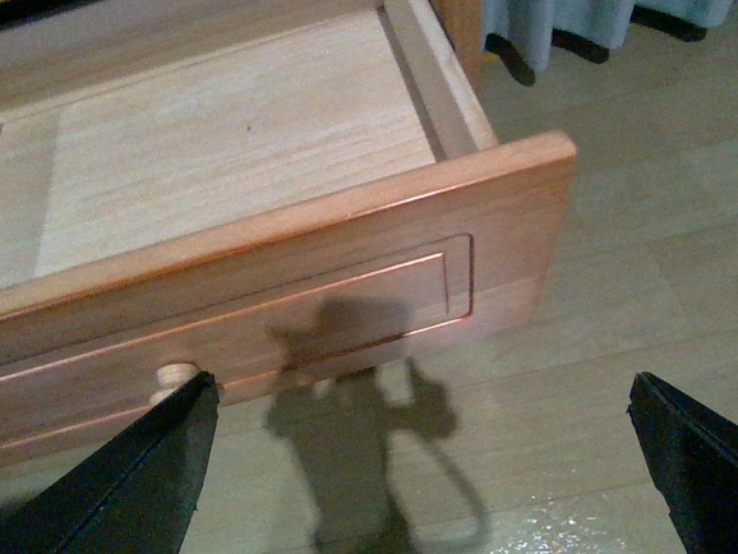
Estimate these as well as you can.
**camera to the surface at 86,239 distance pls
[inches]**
13.6 in or so.

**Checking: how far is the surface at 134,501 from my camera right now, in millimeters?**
The surface at 134,501 sits about 73 mm away.

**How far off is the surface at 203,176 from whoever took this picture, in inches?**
Roughly 14.0 in.

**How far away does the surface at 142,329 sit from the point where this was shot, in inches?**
Roughly 8.5 in from the viewpoint.

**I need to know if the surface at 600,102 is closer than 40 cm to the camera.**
no

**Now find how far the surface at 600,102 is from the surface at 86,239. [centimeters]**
Estimated: 71.2 cm.

